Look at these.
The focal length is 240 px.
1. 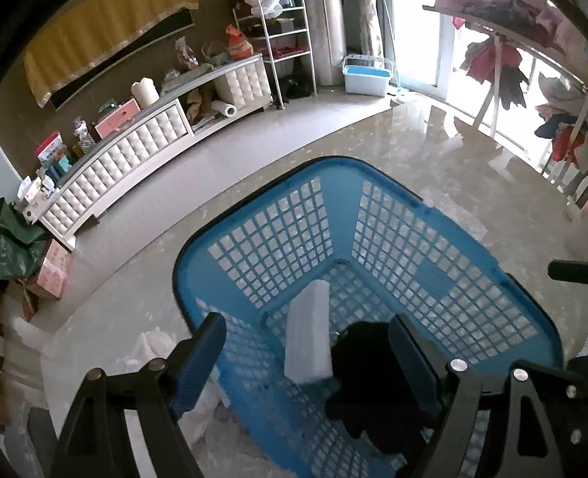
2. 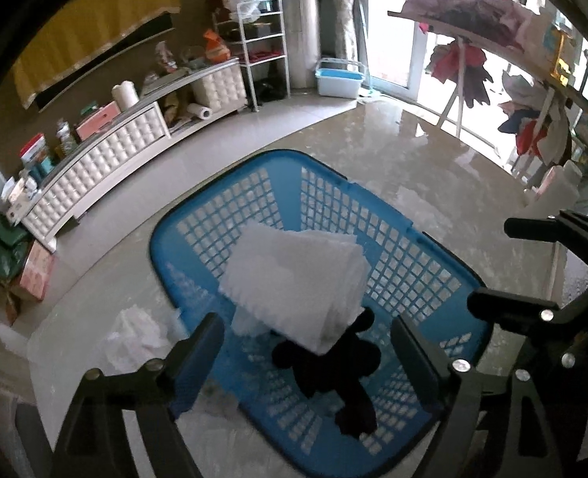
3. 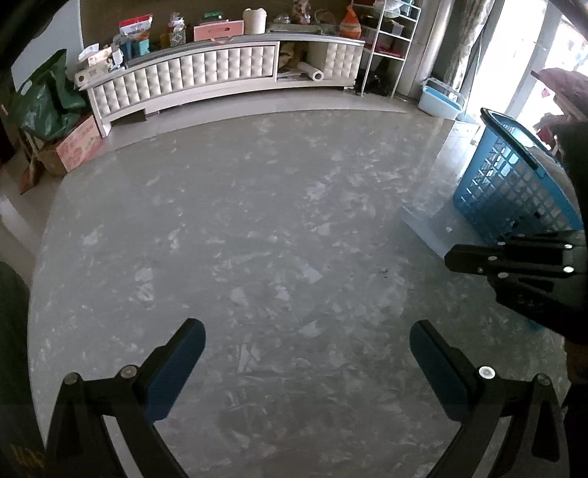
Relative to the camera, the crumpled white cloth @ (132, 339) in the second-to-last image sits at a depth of 0.234m.
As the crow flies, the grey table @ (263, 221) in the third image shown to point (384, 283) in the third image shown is 0.117m.
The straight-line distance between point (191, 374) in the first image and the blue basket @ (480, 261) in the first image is 0.167m.
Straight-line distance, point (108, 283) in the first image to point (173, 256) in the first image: 0.151m.
